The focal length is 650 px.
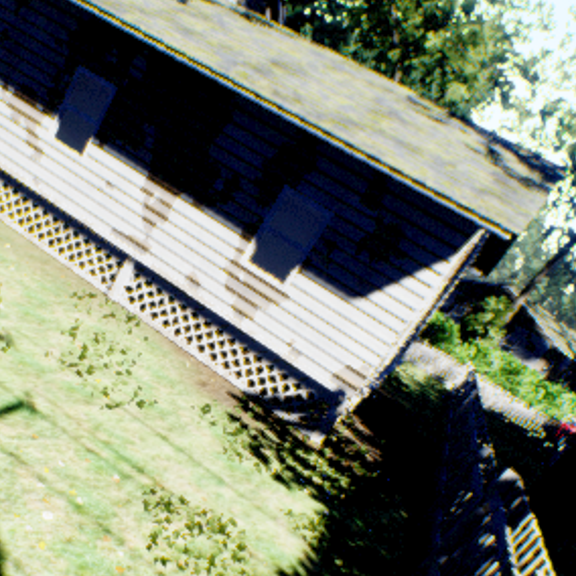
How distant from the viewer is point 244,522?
296 inches

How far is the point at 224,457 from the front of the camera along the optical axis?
9.00m

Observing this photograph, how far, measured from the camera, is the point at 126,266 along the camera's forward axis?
13.1m

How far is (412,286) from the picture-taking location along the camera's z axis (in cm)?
1184

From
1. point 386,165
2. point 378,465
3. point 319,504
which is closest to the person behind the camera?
point 319,504

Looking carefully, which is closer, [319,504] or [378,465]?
[319,504]

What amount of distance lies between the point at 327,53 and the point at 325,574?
1318cm

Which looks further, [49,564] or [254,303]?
[254,303]

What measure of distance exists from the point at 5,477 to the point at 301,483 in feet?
17.6

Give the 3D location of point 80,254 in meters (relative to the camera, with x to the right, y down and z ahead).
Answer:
(-5.00, -0.81, 15.38)

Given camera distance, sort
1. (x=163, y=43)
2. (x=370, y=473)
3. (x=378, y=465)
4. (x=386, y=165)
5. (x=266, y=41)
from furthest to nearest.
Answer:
(x=266, y=41), (x=378, y=465), (x=370, y=473), (x=163, y=43), (x=386, y=165)

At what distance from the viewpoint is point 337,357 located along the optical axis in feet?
39.6

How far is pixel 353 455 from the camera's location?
12743 mm

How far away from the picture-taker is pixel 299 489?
948 cm

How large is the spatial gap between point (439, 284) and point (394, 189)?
229 centimetres

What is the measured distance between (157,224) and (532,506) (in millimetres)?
8825

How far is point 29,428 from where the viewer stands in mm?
6514

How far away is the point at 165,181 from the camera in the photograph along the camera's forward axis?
12967 mm

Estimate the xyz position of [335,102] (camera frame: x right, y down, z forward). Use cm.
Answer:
(71, -321, 1297)

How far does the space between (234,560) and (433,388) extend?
24.3 metres

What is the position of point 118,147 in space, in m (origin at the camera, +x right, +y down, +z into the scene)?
(-3.42, -2.75, 13.23)

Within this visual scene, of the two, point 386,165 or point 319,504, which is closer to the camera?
point 319,504

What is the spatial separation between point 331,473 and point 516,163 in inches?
295
